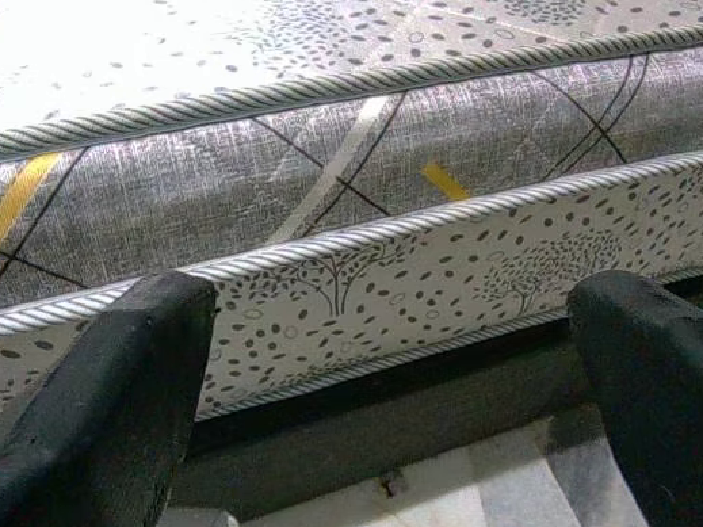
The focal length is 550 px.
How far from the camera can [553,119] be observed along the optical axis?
27.0 centimetres

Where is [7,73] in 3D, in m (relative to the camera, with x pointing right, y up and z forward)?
(-0.151, 0.083, 0.243)

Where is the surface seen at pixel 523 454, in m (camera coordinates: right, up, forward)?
(0.176, -0.195, 0.571)

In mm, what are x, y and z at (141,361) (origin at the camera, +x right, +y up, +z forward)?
(-26, -12, 70)

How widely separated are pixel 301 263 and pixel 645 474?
0.19m

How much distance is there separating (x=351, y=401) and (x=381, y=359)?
1.55 inches

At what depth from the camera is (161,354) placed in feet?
0.25

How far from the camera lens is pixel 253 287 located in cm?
26.2

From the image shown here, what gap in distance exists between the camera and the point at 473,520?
0.53m

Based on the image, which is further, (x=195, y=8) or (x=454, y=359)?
(x=454, y=359)

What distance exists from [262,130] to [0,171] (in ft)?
0.33

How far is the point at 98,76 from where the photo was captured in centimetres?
24.4

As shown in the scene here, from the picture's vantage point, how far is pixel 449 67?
258 mm

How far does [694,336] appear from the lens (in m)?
0.07

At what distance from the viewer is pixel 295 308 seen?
287mm

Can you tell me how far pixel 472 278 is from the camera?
32.4cm

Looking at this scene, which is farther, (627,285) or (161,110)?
(161,110)

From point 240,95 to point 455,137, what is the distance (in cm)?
10.0

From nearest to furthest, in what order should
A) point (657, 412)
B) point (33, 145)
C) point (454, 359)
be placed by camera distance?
1. point (657, 412)
2. point (33, 145)
3. point (454, 359)

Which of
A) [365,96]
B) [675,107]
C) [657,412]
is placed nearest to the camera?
[657,412]

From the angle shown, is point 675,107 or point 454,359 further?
point 454,359

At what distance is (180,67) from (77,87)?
4.4cm

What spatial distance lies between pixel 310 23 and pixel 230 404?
22.6 centimetres
